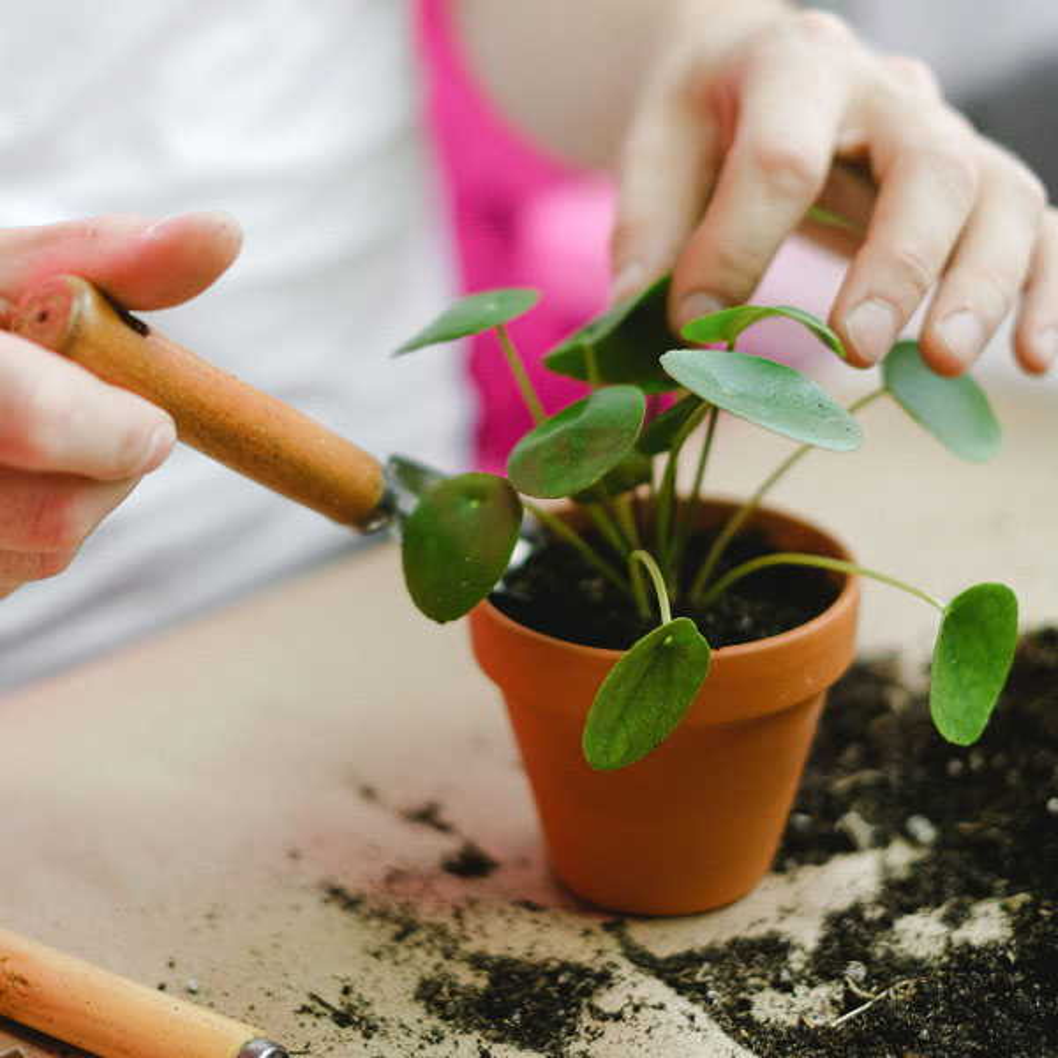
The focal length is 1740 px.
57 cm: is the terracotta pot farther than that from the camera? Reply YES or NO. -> NO
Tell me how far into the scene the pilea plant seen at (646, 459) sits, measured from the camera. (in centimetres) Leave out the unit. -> 43.9
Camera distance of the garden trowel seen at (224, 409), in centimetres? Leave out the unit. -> 40.5
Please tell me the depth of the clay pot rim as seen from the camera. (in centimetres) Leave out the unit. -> 40.9
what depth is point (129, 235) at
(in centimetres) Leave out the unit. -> 38.6
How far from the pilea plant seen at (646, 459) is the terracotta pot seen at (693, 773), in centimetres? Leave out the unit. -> 7.9
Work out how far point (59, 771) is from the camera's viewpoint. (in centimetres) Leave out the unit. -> 50.4
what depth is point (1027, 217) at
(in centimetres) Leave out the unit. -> 48.7
